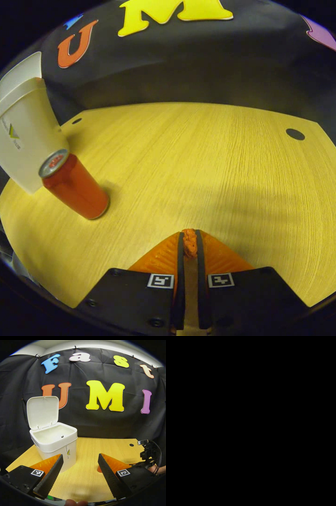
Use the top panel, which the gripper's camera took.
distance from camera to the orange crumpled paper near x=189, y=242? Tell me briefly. From the viewpoint of this photo, the orange crumpled paper near x=189, y=242 is 11.2 cm away.
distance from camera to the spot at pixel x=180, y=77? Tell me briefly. From the viewpoint of this photo, the spot at pixel x=180, y=77 is 37.5 cm away.
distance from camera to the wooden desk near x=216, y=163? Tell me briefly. From the viewpoint of this photo, the wooden desk near x=216, y=163 is 23.9 cm away.
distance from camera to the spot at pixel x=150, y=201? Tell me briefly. From the viewpoint of this photo, the spot at pixel x=150, y=201 is 21.1 cm away.
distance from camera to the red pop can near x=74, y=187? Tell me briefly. From the viewpoint of this photo, the red pop can near x=74, y=187 is 15.7 cm away.
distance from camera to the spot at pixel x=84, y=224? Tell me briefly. From the viewpoint of this photo, the spot at pixel x=84, y=224 is 19.8 cm away.
